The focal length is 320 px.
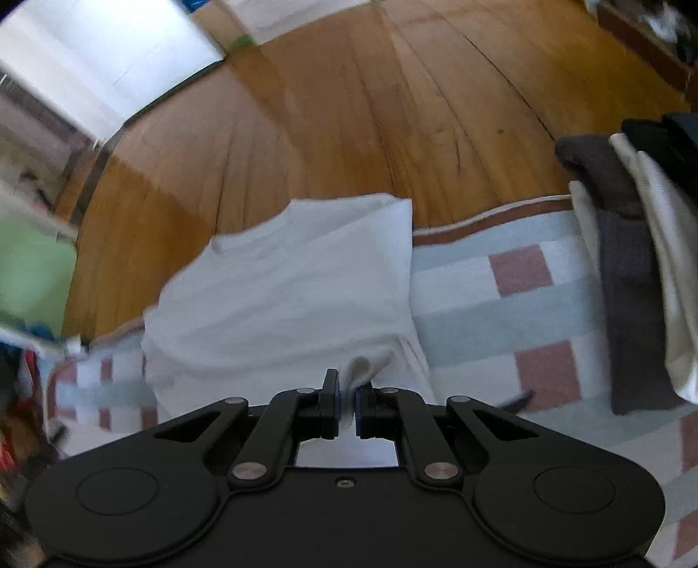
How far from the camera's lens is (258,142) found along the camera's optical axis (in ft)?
2.04

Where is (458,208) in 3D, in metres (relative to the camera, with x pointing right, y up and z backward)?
(0.154, 0.126, -0.400)

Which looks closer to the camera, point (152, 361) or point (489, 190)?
point (489, 190)

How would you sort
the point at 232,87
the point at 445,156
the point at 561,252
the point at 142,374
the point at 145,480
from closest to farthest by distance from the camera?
the point at 145,480, the point at 561,252, the point at 445,156, the point at 142,374, the point at 232,87

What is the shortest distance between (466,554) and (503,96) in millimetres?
614

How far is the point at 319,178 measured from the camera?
20.18 inches

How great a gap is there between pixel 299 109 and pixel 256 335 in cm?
49.5

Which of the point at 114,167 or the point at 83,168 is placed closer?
the point at 114,167

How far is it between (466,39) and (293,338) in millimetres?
723

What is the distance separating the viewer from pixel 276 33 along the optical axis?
0.84m

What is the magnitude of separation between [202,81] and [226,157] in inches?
25.58

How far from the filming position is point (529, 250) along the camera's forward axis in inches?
13.13

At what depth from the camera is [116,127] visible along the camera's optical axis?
1190 mm

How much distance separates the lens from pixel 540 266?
323mm

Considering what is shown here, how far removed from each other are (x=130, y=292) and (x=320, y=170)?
0.51 metres

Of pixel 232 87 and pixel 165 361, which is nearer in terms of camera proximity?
pixel 165 361

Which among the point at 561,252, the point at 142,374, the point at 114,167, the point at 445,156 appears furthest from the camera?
the point at 114,167

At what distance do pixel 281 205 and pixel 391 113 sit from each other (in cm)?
25.7

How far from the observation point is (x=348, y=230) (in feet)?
1.42

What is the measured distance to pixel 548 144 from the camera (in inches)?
14.69

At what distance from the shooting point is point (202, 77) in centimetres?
97.2

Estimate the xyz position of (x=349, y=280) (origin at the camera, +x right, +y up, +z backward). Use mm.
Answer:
(9, 29, -410)

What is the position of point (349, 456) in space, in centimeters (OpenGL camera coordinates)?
(0.8, -16.4, -32.5)
